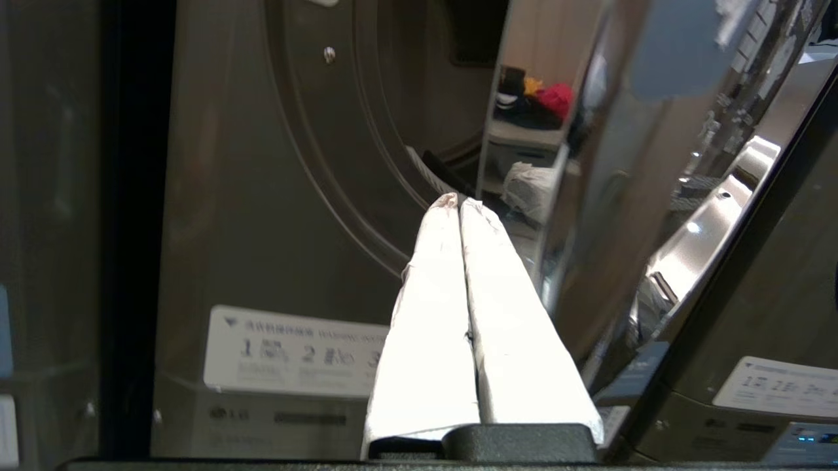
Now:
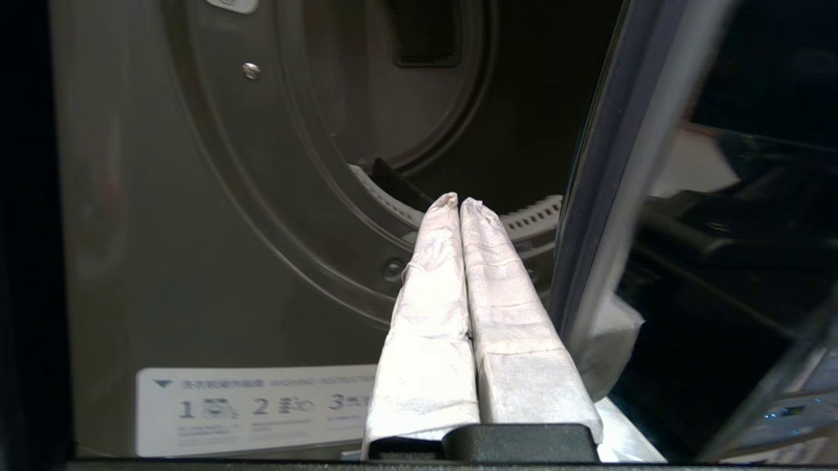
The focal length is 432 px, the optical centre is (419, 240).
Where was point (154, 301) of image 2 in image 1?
[230, 247]
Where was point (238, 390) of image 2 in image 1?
[291, 336]
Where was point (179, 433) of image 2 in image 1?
[238, 368]
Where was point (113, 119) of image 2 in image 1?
[215, 88]
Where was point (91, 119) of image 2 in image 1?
[198, 87]
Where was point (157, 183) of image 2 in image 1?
[244, 145]
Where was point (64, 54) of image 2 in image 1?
[184, 32]
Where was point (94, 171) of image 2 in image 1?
[195, 131]
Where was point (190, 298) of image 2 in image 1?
[260, 248]
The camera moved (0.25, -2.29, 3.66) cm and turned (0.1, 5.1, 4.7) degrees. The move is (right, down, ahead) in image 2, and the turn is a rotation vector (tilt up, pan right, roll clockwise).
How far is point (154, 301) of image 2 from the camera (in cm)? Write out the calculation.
In image 1: (230, 247)
Lens distortion: small
Corrected for the turn = (230, 247) rotated by (-0.1, -5.1, -4.7) degrees = (184, 266)
Shift in y = 266 - 301 = -35 px
Pixels from centre = 266 - 240 = 26 px
Depth = (focal length * move down - pixels from centre * move ahead) / shift = (432 * (-2.29) - 26 * 3.66) / (-35) = (-989.28 - 95.16) / (-35) = -1084.44 / (-35) = 31.0 cm
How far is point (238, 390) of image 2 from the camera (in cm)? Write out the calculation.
In image 1: (291, 336)
Lens distortion: small
Corrected for the turn = (291, 336) rotated by (-0.1, -5.1, -4.7) degrees = (257, 352)
Shift in y = 352 - 390 = -38 px
Pixels from centre = 352 - 240 = 112 px
Depth = (focal length * move down - pixels from centre * move ahead) / shift = (432 * (-2.29) - 112 * 3.66) / (-38) = (-989.28 - 409.92) / (-38) = -1399.2 / (-38) = 36.8 cm
